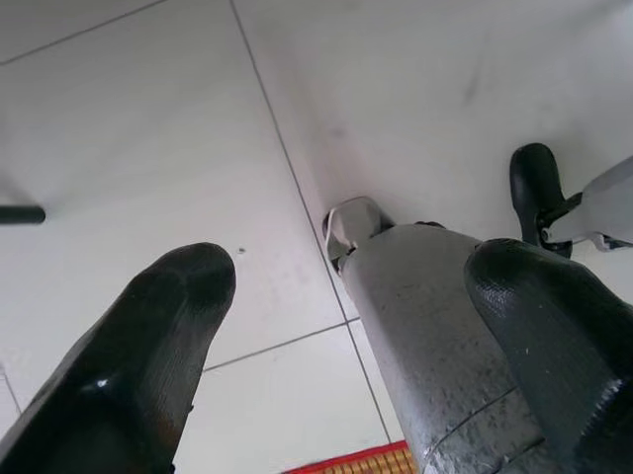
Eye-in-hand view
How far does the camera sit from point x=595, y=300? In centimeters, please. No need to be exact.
7 cm.
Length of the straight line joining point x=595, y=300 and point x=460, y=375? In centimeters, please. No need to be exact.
4 cm.
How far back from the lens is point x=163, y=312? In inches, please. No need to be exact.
3 in.
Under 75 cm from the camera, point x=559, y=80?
Yes.
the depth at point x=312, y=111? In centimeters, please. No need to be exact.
59 cm.
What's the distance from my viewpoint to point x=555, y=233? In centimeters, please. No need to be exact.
53 cm.
